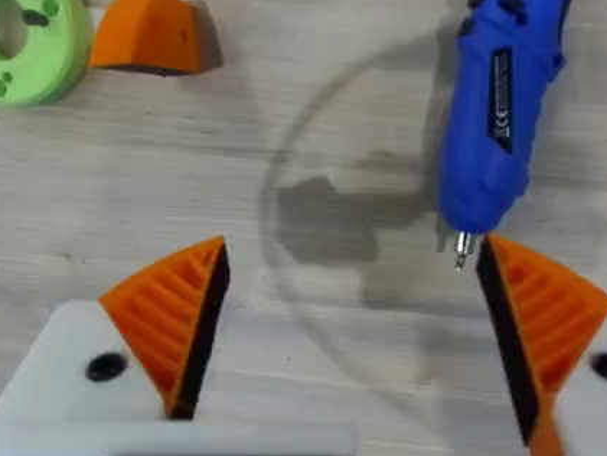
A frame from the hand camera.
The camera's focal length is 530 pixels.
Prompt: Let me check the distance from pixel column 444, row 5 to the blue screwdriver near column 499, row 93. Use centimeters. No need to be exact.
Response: Estimated: 7 cm.

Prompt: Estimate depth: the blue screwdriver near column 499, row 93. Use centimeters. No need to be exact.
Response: I'd estimate 25 cm.

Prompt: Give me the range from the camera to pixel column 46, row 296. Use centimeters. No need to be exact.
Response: It's 37 cm away.

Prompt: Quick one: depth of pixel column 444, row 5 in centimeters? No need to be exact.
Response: 29 cm or so.

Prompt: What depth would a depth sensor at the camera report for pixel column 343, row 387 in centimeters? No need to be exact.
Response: It's about 35 cm away.

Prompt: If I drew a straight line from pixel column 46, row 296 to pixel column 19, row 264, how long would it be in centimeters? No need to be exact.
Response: Best guess: 3 cm.

